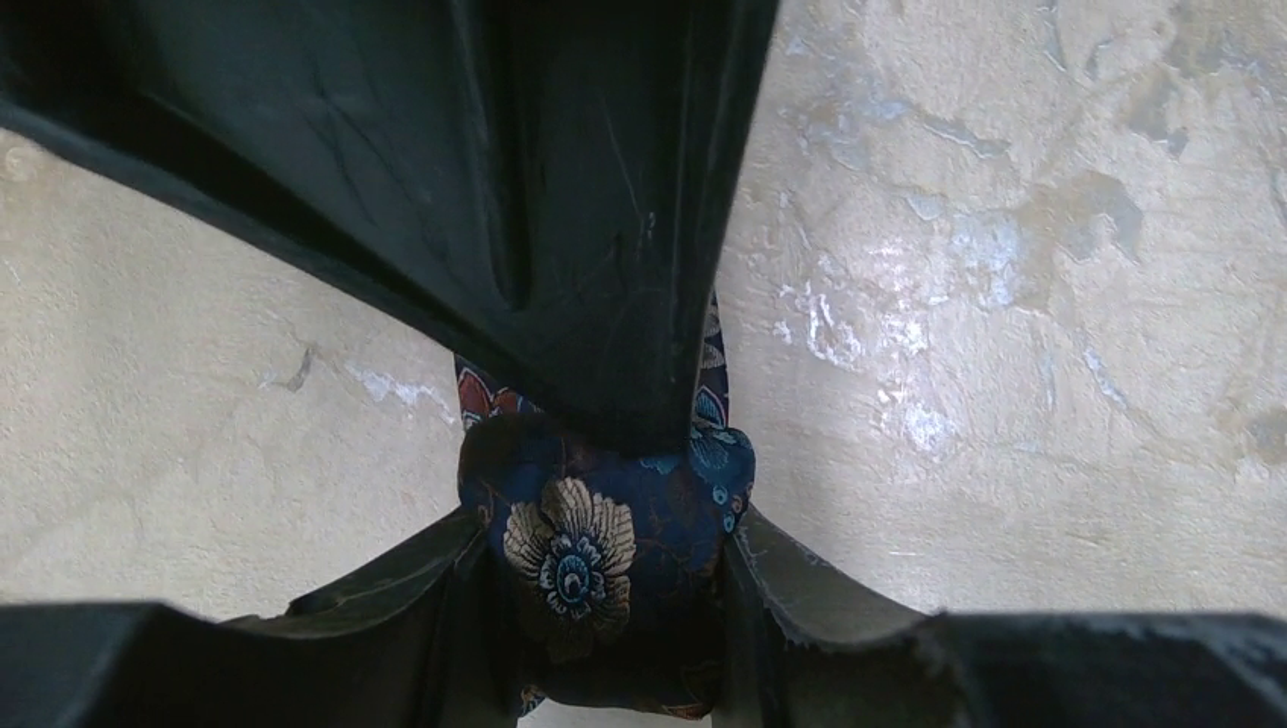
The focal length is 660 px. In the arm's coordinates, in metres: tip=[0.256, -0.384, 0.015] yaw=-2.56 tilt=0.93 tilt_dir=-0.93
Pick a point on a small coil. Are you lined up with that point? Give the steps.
Small coil: pixel (600, 554)
Where the gripper would land, going straight down: (619, 474)
Offset right in the image ≈ 0.003 m
Offset up in the image ≈ -0.009 m
Image right, in the arm's axes = (cos(yaw), sin(yaw)) = (cos(-2.56), sin(-2.56)) = (-0.836, -0.549)
Image up, in the arm's axes = (-sin(yaw), cos(yaw)) = (0.549, -0.836)
Move = offset right * image right + offset up * image up = 0.003 * (-0.836, -0.549) + (-0.009) * (0.549, -0.836) = (-0.007, 0.006) m
Target = tip + move = (0.256, -0.384) + (-0.007, 0.006) = (0.249, -0.378) m
Distance to move = sqrt((-0.007)^2 + 0.006^2) = 0.009 m
Lined up (within 0.02 m)? 0.009 < 0.02, so yes
